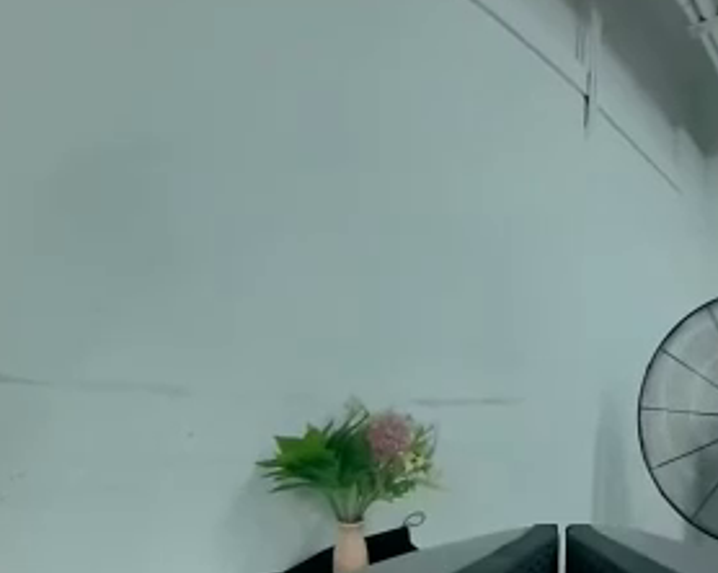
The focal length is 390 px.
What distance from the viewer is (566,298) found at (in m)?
1.001

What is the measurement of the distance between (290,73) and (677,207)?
1722 millimetres

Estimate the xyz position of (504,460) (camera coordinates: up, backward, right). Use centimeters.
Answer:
(-42.3, -84.1, 32.2)

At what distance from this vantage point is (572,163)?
1.083m

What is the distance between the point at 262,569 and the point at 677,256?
1881mm

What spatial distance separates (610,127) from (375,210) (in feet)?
3.486

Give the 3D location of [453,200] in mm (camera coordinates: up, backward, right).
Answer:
(199, -877, 200)

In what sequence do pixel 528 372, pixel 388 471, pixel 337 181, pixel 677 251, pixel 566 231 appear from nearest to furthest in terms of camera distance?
pixel 388 471 < pixel 337 181 < pixel 528 372 < pixel 566 231 < pixel 677 251

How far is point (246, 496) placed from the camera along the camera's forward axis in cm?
63.3

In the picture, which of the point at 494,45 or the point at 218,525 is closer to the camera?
the point at 218,525

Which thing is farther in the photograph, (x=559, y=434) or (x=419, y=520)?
(x=559, y=434)

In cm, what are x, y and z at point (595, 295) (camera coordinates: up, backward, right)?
(-1.5, -106.5, 71.8)

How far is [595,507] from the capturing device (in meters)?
0.951

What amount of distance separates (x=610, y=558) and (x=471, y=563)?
33 millimetres

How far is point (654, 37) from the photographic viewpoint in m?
1.567

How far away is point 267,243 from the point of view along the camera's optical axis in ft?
2.325

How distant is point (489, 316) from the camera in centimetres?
87.9

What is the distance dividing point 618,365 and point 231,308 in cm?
114.2

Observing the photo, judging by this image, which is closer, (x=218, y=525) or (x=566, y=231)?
(x=218, y=525)

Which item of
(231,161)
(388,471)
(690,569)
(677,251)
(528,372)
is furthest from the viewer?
(677,251)

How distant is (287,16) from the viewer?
2.480 feet

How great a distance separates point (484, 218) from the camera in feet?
2.977

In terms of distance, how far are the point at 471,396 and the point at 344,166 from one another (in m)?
0.545
